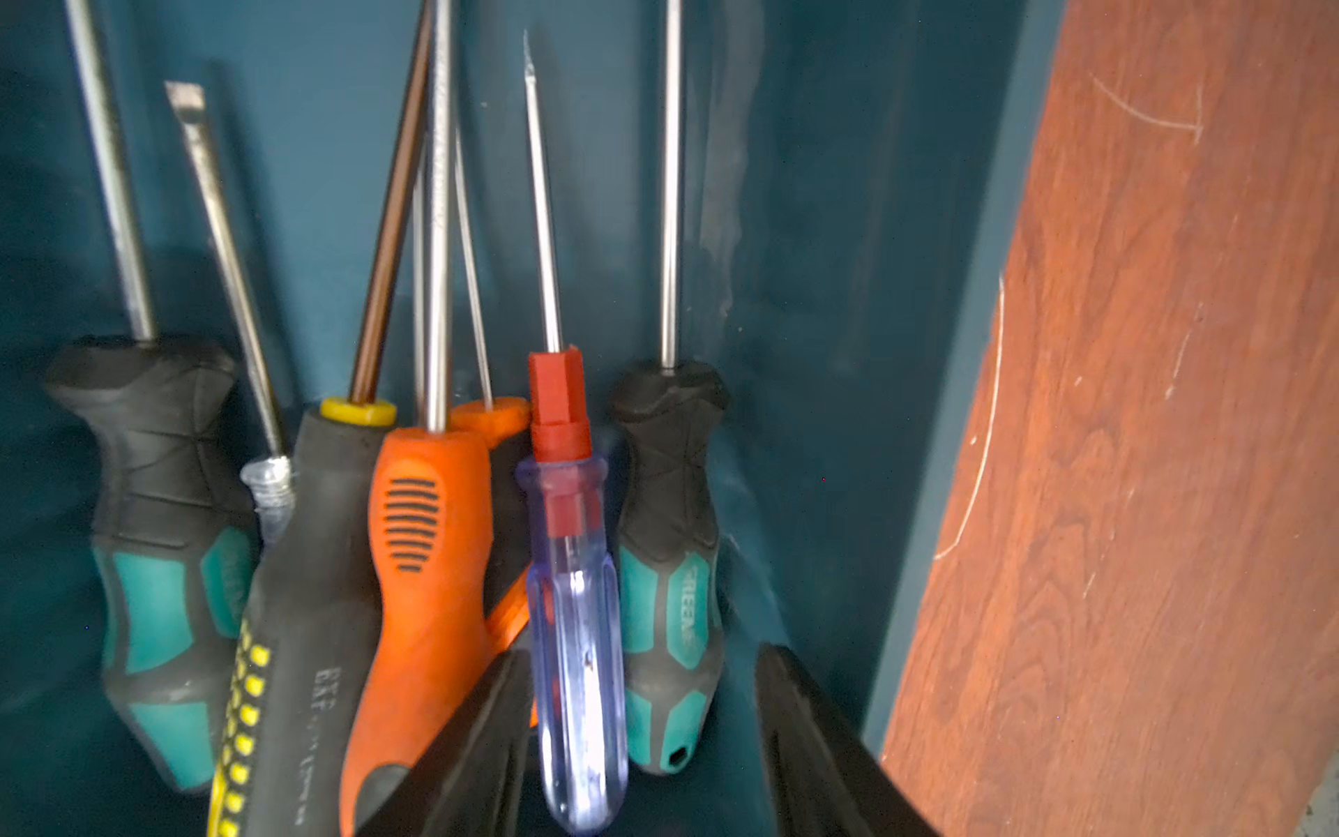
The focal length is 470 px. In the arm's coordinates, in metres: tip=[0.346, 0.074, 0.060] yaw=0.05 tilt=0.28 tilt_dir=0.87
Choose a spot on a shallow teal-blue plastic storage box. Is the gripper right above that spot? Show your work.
Shallow teal-blue plastic storage box: pixel (858, 245)
Going straight down, the gripper lands at: (641, 620)
Gap right in the picture: about 0.038 m
Gap up in the picture: about 0.079 m
Picture right, in the arm's axes = (cos(yaw), sin(yaw)) = (cos(0.05), sin(0.05)) = (0.999, 0.050)
Picture up, in the arm's axes = (-sin(yaw), cos(yaw)) = (-0.050, 0.999)
Move = gap right * picture right + gap up * picture up = 0.038 * (0.999, 0.050) + 0.079 * (-0.050, 0.999) = (0.034, 0.081) m
Target = tip + move = (0.346, 0.074) + (0.034, 0.081) = (0.380, 0.155) m
Distance to move = sqrt(0.034^2 + 0.081^2) = 0.088 m
Lined up (within 0.02 m)? 0.088 >= 0.02, so no
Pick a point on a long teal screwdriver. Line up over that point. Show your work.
Long teal screwdriver: pixel (671, 399)
Going straight down, the gripper lands at: (641, 620)
Gap right in the picture: about 0.007 m
Gap up in the picture: about 0.050 m
Picture right, in the arm's axes = (cos(yaw), sin(yaw)) = (cos(0.05), sin(0.05)) = (0.999, 0.050)
Picture up, in the arm's axes = (-sin(yaw), cos(yaw)) = (-0.050, 0.999)
Move = gap right * picture right + gap up * picture up = 0.007 * (0.999, 0.050) + 0.050 * (-0.050, 0.999) = (0.004, 0.050) m
Target = tip + move = (0.346, 0.074) + (0.004, 0.050) = (0.350, 0.124) m
Distance to move = sqrt(0.004^2 + 0.050^2) = 0.050 m
Lined up before the move (within 0.02 m)? 0.050 >= 0.02, so no
